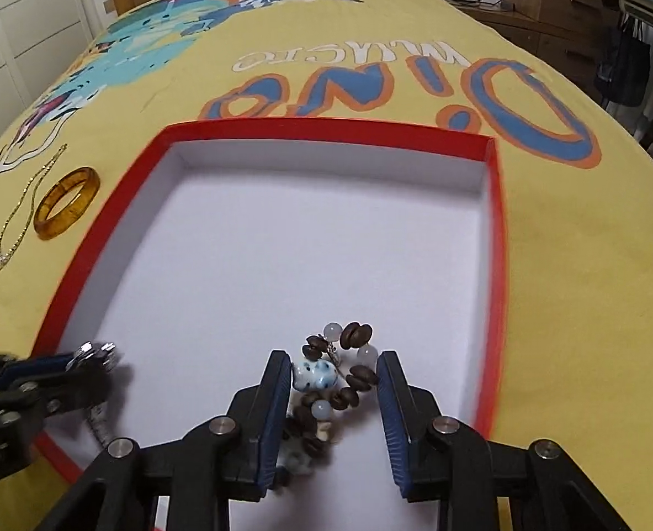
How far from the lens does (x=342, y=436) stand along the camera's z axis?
0.386 ft

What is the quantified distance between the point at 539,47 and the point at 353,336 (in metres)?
1.637

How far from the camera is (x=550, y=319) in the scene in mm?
131

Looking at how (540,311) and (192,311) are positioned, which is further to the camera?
(192,311)

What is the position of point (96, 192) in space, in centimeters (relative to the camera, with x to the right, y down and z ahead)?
(-18.9, -6.1, 23.0)

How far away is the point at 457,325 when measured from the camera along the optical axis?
0.453ft

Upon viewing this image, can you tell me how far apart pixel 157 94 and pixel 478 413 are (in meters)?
0.444

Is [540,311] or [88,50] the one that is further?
[88,50]

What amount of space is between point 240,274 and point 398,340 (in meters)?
0.085

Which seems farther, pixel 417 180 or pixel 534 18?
pixel 534 18

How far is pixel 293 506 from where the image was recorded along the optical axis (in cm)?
10.3

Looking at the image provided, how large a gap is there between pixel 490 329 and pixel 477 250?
0.181ft

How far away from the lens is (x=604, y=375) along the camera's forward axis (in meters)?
0.110

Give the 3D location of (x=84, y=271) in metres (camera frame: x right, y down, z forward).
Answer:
(-0.135, 0.002, 0.154)

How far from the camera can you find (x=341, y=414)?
0.123 m

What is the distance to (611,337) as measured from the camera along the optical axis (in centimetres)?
12.0

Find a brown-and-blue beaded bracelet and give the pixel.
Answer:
[331,383]

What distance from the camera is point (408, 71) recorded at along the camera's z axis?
0.287 meters
